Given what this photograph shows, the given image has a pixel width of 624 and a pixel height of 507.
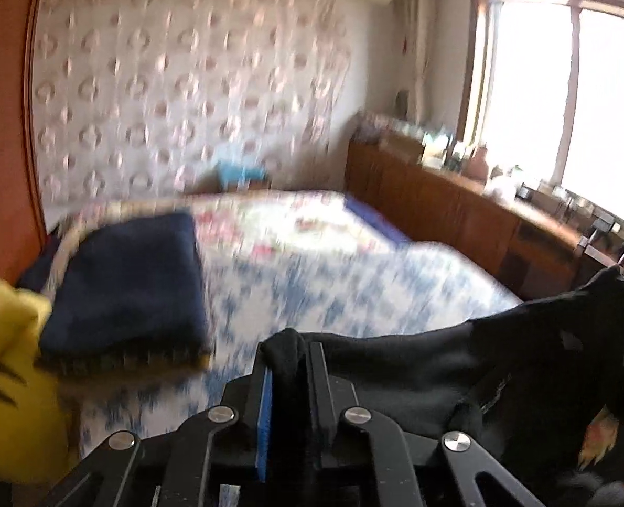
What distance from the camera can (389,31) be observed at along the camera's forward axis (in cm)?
206.5

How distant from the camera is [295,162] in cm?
229.1

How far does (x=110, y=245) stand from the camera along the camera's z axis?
1.092ft

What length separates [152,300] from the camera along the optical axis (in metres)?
0.267

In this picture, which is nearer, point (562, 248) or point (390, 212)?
point (562, 248)

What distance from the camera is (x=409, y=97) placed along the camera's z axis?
2176mm

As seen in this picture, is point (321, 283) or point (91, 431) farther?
point (321, 283)

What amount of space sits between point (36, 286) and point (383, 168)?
207.1cm

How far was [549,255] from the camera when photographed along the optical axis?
120.9cm

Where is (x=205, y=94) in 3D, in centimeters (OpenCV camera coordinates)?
(-65.0, -101.6, 179.0)

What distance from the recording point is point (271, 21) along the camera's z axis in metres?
1.721

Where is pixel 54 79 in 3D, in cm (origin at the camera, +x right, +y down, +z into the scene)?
(-150.0, -109.2, 126.7)

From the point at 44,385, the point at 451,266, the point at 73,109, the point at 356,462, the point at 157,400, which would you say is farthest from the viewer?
the point at 73,109

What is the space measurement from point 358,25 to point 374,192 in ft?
4.256

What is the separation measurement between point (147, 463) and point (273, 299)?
367 mm

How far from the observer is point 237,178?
6.560ft

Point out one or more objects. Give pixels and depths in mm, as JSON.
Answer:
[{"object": "bed", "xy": [351, 279], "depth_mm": 500}, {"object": "low wooden cabinet", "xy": [455, 216], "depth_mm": 1684}, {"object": "black garment", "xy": [429, 368], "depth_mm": 169}]

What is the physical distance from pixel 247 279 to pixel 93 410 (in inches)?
10.94
